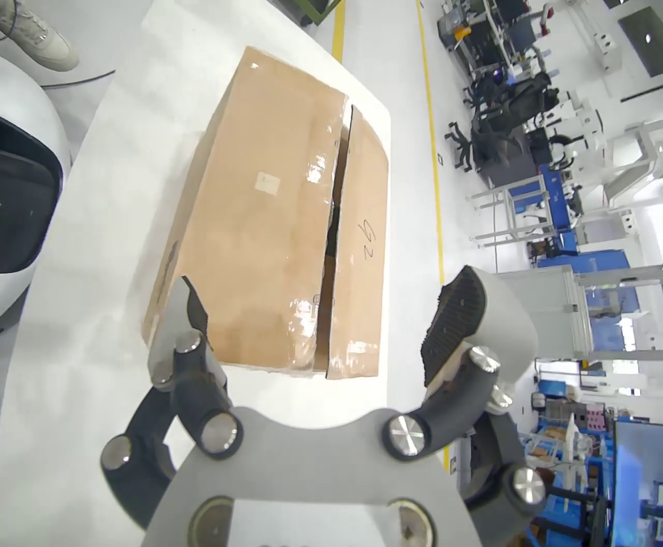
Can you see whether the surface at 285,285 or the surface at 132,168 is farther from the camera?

surface at 132,168

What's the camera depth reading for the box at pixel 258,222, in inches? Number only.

8.4

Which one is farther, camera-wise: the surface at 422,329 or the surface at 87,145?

surface at 422,329

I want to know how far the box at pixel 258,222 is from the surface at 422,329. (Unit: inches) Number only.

76.2

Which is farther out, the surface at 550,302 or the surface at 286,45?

surface at 550,302

